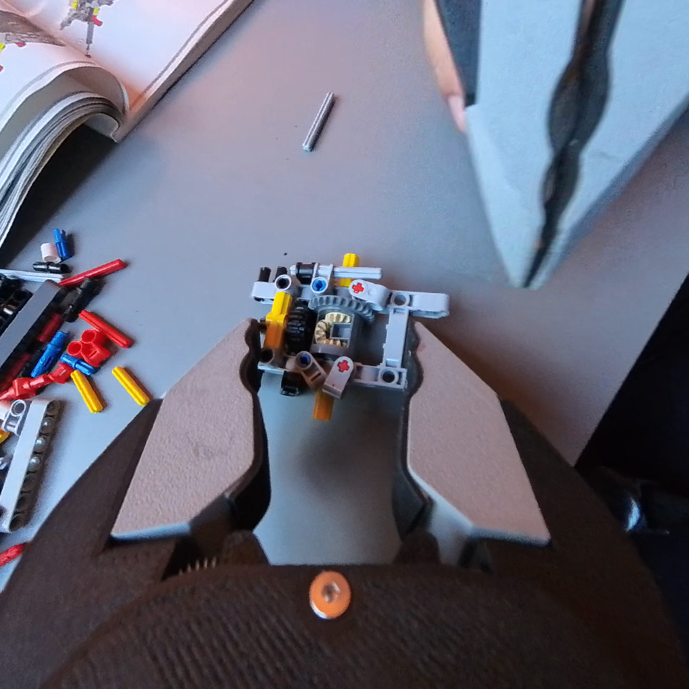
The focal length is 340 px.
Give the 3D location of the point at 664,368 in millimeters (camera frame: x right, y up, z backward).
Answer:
(174, -14, -193)

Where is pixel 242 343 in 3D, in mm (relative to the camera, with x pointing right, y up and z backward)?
(-34, 0, -113)

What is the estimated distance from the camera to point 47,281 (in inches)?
6.37

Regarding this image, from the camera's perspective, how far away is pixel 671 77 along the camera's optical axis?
0.10 metres

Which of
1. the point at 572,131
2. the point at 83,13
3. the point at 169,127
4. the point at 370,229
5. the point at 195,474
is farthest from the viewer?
the point at 83,13

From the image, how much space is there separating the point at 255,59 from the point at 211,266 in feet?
0.46

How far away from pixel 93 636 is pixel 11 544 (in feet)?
0.49

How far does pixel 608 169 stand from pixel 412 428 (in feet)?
0.33

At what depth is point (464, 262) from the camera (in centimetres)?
16.8

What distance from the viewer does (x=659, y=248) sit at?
16.6 centimetres

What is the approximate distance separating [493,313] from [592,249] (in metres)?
0.06

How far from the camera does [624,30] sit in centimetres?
9.6

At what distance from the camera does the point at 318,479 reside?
14.1 centimetres

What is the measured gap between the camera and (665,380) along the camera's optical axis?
18.4 centimetres

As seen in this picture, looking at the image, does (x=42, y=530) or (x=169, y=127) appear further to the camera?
(x=169, y=127)

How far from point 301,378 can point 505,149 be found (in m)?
0.10

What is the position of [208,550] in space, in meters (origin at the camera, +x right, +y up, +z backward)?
(-0.026, -0.040, -0.064)

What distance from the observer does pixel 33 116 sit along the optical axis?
0.17m

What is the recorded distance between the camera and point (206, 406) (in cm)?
8.7

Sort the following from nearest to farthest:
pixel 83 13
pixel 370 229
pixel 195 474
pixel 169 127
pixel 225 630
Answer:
pixel 225 630 < pixel 195 474 < pixel 370 229 < pixel 169 127 < pixel 83 13

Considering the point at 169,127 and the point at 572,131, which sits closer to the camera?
the point at 572,131

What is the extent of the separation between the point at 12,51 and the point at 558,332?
0.29 m

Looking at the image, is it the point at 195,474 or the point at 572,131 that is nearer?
the point at 195,474
